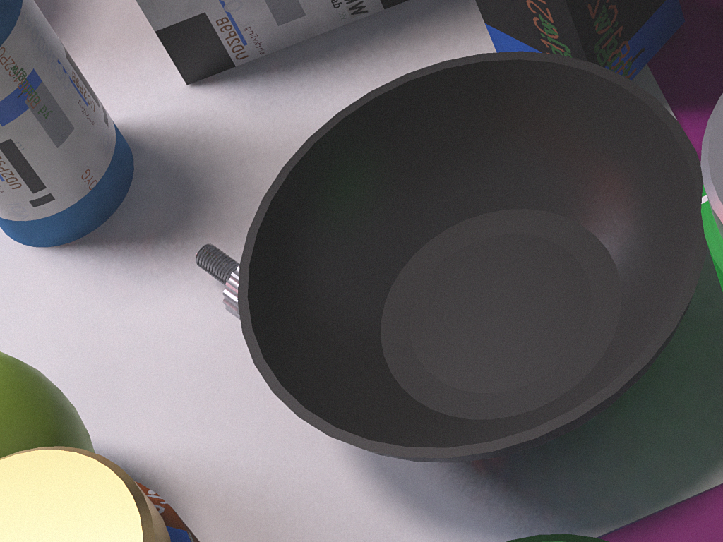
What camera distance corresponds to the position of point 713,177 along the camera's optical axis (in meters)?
0.478

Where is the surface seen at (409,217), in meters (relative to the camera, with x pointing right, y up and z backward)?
(0.014, 0.016, -0.626)

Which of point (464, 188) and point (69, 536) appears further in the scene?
point (464, 188)

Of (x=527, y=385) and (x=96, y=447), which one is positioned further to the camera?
(x=96, y=447)

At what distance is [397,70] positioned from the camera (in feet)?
2.207

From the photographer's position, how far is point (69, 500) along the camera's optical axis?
0.476 m

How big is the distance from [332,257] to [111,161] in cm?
9.2

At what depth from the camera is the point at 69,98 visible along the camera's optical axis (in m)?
0.644

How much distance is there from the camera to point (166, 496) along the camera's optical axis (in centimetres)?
60.9

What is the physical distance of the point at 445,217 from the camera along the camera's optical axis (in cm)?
62.6

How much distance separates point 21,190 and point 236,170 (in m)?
0.068

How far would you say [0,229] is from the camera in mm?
688

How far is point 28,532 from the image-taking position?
475 millimetres

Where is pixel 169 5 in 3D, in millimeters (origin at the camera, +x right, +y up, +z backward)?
(-60, 83, -668)

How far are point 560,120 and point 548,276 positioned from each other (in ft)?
0.149

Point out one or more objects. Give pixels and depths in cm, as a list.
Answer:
- bowl [474, 257]: 61.8 cm

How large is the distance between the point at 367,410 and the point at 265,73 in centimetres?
14.9

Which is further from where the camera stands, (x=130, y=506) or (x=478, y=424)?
(x=478, y=424)
